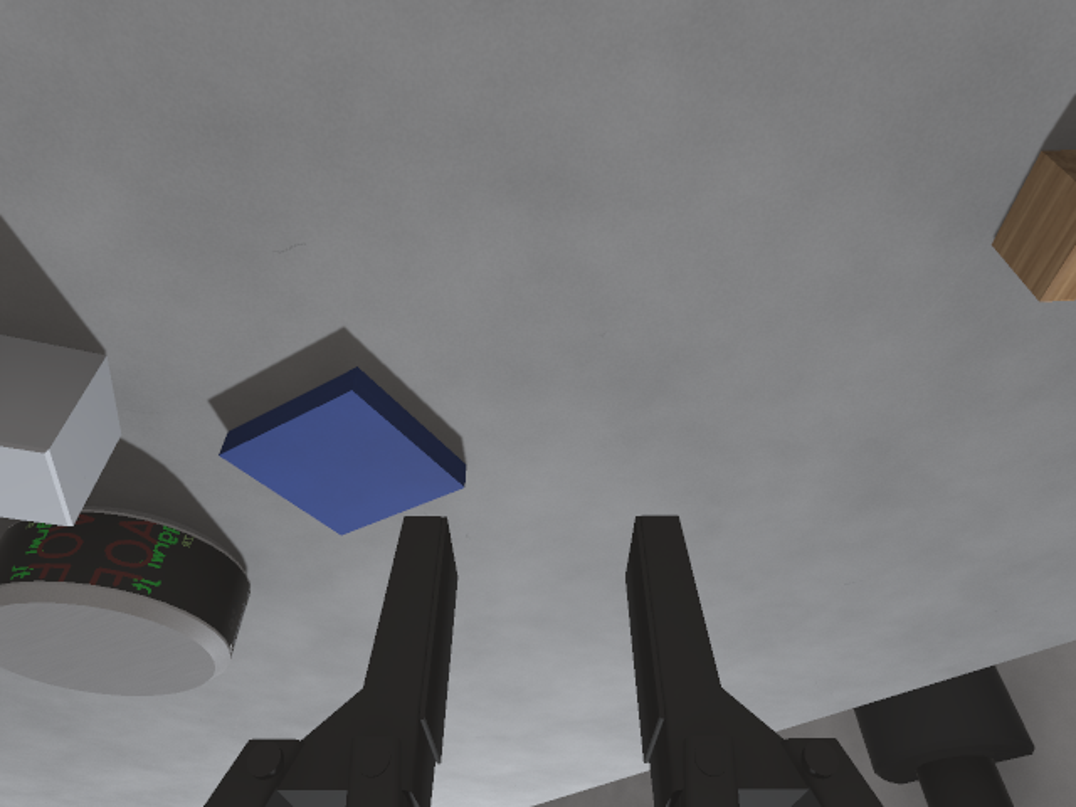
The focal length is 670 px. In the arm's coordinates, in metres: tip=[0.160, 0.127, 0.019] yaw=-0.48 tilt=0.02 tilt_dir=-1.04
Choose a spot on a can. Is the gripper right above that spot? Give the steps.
Can: at (118, 604)
Spot straight below the gripper: (535, 332)
Gap right in the image ~ -0.131 m
Gap up in the image ~ -0.077 m
Image right, in the arm's axes = (cos(yaw), sin(yaw)) = (cos(-0.48), sin(-0.48)) = (0.887, -0.462)
Image up, in the arm's axes = (-sin(yaw), cos(yaw)) = (0.462, 0.887)
Move = gap right * image right + gap up * image up = -0.131 * (0.887, -0.462) + (-0.077) * (0.462, 0.887) = (-0.152, -0.008) m
New position = tip + move = (0.160, 0.127) + (-0.152, -0.008) = (0.008, 0.119) m
Length of the move = sqrt((-0.152)**2 + (-0.008)**2) = 0.152 m
Lined up (within 0.02 m)? 0.152 >= 0.02, so no
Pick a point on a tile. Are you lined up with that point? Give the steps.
Tile: at (345, 454)
Spot straight below the gripper: (535, 332)
Gap right in the image ~ -0.056 m
Gap up in the image ~ -0.037 m
Image right, in the arm's axes = (cos(yaw), sin(yaw)) = (cos(-0.48), sin(-0.48)) = (0.887, -0.462)
Image up, in the arm's axes = (-sin(yaw), cos(yaw)) = (0.462, 0.887)
Move = gap right * image right + gap up * image up = -0.056 * (0.887, -0.462) + (-0.037) * (0.462, 0.887) = (-0.067, -0.007) m
New position = tip + move = (0.160, 0.127) + (-0.067, -0.007) = (0.093, 0.120) m
Length of the move = sqrt((-0.067)**2 + (-0.007)**2) = 0.067 m
Lined up (within 0.02 m)? 0.067 >= 0.02, so no
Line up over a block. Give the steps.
Block: at (52, 429)
Spot straight below the gripper: (535, 332)
Gap right in the image ~ -0.114 m
Gap up in the image ~ -0.003 m
Image right, in the arm's axes = (cos(yaw), sin(yaw)) = (cos(-0.48), sin(-0.48)) = (0.887, -0.462)
Image up, in the arm's axes = (-sin(yaw), cos(yaw)) = (0.462, 0.887)
Move = gap right * image right + gap up * image up = -0.114 * (0.887, -0.462) + (-0.003) * (0.462, 0.887) = (-0.103, 0.050) m
New position = tip + move = (0.160, 0.127) + (-0.103, 0.050) = (0.057, 0.177) m
Length of the move = sqrt((-0.103)**2 + 0.050**2) = 0.114 m
Lined up already (within 0.02 m)? 0.114 >= 0.02, so no
